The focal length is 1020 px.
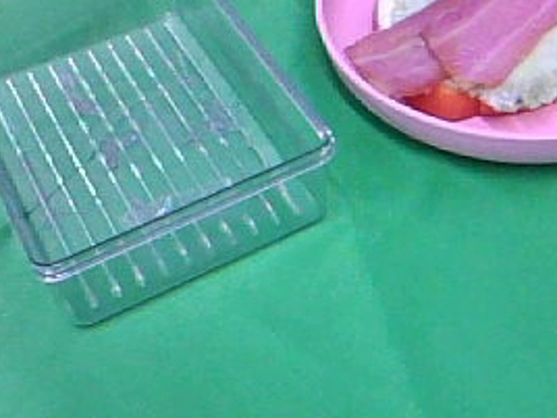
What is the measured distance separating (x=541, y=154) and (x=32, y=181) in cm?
23.9

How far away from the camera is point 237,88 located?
0.515 meters

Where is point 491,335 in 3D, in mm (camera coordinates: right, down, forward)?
(87, 52, 417)

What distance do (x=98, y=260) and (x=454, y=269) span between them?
15.0 centimetres

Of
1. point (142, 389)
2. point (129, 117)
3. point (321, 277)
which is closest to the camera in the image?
point (142, 389)

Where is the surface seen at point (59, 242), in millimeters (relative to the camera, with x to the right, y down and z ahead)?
(-99, 15, 469)

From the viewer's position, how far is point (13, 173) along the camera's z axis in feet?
1.643

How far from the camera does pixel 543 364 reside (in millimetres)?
406

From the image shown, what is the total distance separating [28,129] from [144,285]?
0.129m

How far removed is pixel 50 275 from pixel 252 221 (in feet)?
0.296

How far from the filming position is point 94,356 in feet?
1.406

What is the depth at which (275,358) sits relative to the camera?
0.419 meters

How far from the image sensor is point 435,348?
1.362 ft

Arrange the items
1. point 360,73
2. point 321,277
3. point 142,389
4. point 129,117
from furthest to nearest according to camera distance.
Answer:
point 129,117
point 360,73
point 321,277
point 142,389

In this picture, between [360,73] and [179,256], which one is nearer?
[179,256]

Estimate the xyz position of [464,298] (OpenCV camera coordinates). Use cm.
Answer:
(7.9, 3.8, 43.0)

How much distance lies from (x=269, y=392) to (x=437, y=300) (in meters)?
0.081

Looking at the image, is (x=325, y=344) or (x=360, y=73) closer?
(x=325, y=344)

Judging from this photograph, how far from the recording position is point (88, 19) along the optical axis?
551 millimetres

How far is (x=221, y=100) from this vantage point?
1.704 ft

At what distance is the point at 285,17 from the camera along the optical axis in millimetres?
559

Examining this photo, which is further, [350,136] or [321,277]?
[350,136]

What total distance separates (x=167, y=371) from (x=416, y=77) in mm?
178
